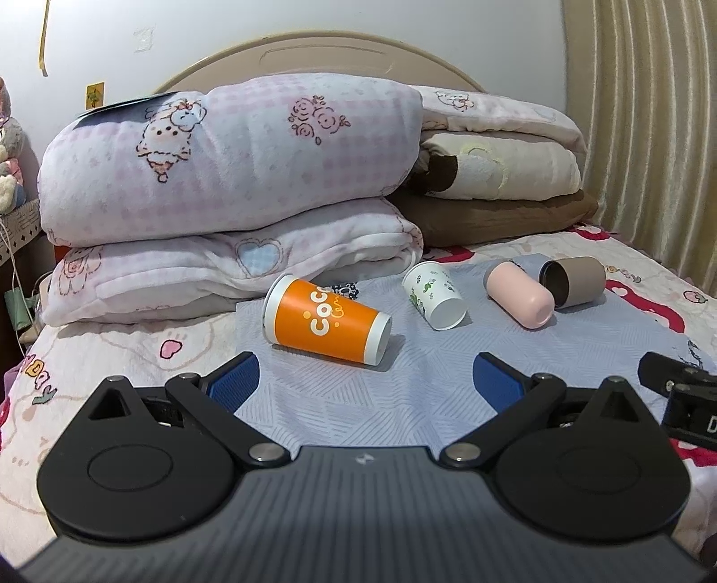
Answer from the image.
> Please identify which of pixel <131, 107> and pixel <452, 158> is nearest the camera.
[1] pixel <131, 107>
[2] pixel <452, 158>
1
> Give the 3D distance separating pixel <464, 242> and pixel <518, 404>.
[1] 103.5 centimetres
[2] 236.8 centimetres
[3] 156.5 centimetres
[4] 68.4 centimetres
4
> depth from camera for pixel <518, 404>
[1] 7.6 centimetres
[2] 2.3 centimetres
[3] 4.1 centimetres
1
> If I'm looking through this camera, how far away is pixel <639, 213>?
[1] 93.9 centimetres
[2] 51.3 centimetres
1
> Can you tell how far pixel <500, 224> is from the camera?
[1] 144.8 centimetres
[2] 288.3 centimetres
[3] 72.7 centimetres
[4] 36.5 centimetres
3
